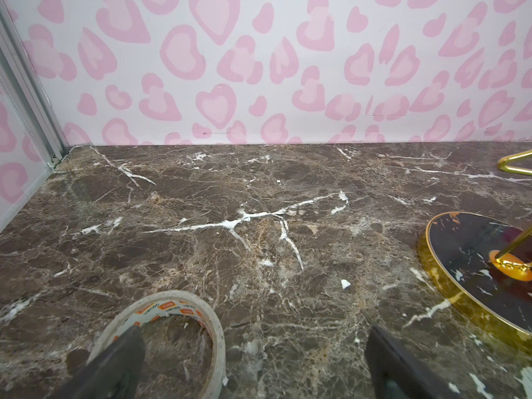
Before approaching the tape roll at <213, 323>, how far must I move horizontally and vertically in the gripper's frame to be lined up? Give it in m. left by 0.028; down by 0.066
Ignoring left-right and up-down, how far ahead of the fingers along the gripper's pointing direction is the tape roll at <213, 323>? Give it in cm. 6.1
